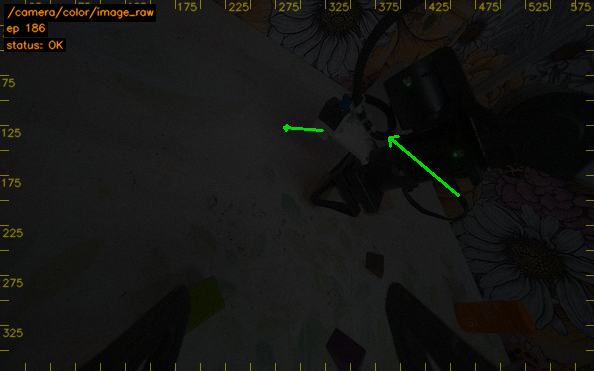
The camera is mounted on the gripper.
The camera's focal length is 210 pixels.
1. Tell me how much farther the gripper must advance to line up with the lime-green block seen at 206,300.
Approximately 0.06 m.
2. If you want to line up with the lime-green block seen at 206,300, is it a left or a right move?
Left.
